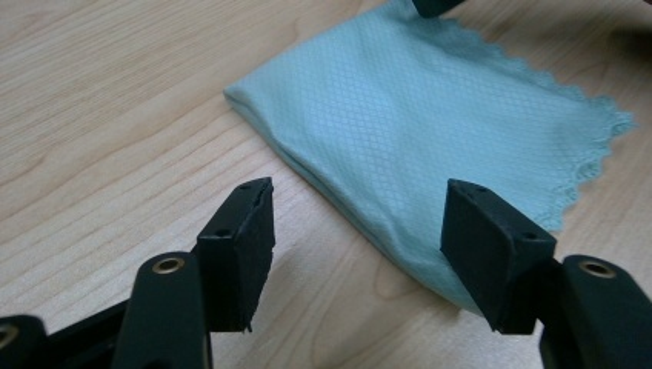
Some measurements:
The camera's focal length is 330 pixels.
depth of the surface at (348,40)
About 15.7 centimetres
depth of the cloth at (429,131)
About 14.1 centimetres
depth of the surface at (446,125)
About 14.3 centimetres
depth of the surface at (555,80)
About 16.4 centimetres
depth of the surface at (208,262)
About 6.7 centimetres
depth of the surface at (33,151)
About 13.5 centimetres
